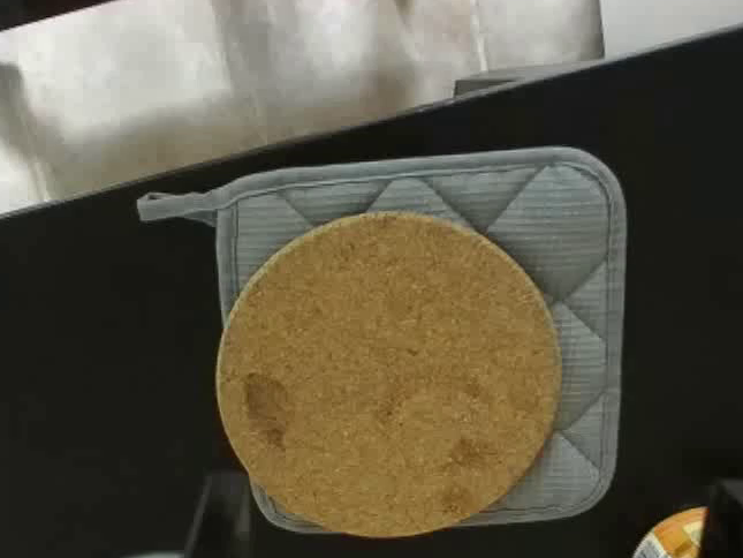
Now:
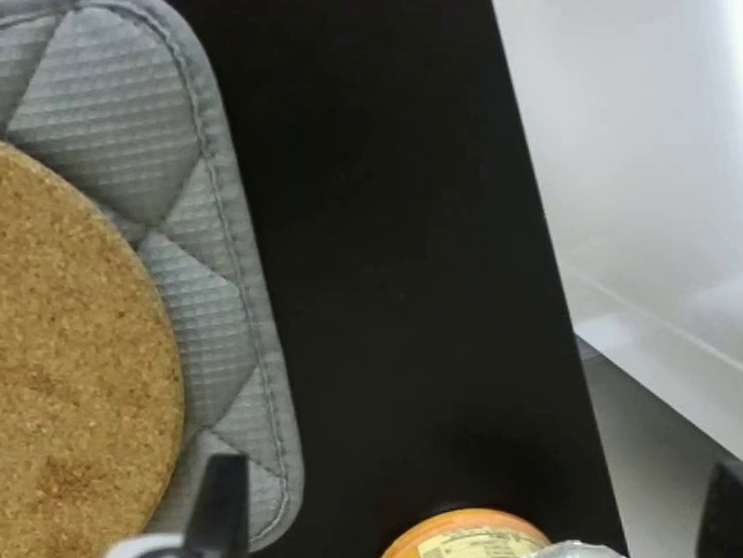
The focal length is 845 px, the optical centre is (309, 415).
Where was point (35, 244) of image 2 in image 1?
[494, 304]
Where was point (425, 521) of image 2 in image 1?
[684, 511]
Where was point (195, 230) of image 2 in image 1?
[588, 304]
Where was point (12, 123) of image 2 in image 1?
[491, 227]
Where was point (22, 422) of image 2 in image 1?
[452, 412]
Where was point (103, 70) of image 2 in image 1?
[560, 204]
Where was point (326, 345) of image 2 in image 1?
[648, 385]
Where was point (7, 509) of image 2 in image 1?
[426, 466]
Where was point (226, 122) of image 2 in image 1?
[625, 242]
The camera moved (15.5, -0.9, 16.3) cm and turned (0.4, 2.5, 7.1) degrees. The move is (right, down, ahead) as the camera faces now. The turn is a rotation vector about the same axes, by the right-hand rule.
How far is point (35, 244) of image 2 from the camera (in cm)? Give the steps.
Match in image 1: (494, 304)
Lens distortion: small
With the camera's turn undone = (494, 304) rotated by (-0.4, -2.5, -7.1) degrees = (441, 291)
Parallax in x = 441 − 35 = 406 px
Pixels from centre = 441 − 309 = 132 px
Depth = (focal length × move right − pixels from centre × move ahead) ÷ parallax = (845 × 15.5 − 132 × 16.3) ÷ 406 = (13097.5 − 2151.6) ÷ 406 = 10945.9 ÷ 406 = 27.0 cm
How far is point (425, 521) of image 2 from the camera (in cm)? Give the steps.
Match in image 1: (684, 511)
Lens distortion: small
With the camera's turn undone = (684, 511) rotated by (-0.4, -2.5, -7.1) degrees = (650, 471)
Parallax in x = 650 − 425 = 225 px
Pixels from centre = 650 − 309 = 341 px
Depth = (focal length × move right − pixels from centre × move ahead) ÷ parallax = (845 × 15.5 − 341 × 16.3) ÷ 225 = (13097.5 − 5558.3) ÷ 225 = 7539.2 ÷ 225 = 33.5 cm
